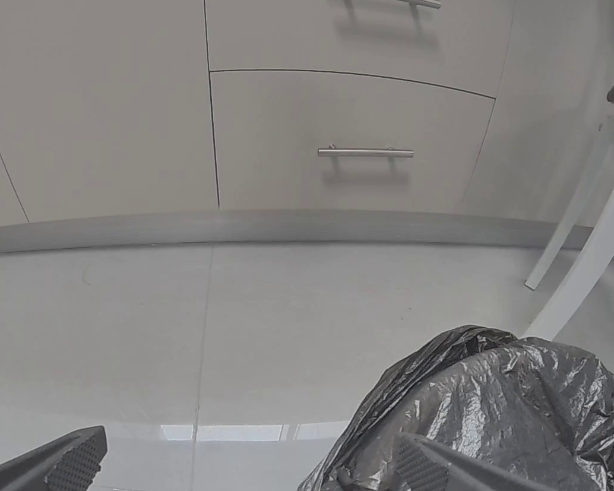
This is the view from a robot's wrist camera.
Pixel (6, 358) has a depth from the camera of 31.6 centimetres.
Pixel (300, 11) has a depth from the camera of 35.6 centimetres.
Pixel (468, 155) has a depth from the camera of 52.6 centimetres.
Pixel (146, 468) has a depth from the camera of 26.0 centimetres.
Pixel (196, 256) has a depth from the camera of 57.6 centimetres.
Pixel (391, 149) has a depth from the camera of 48.3 centimetres.
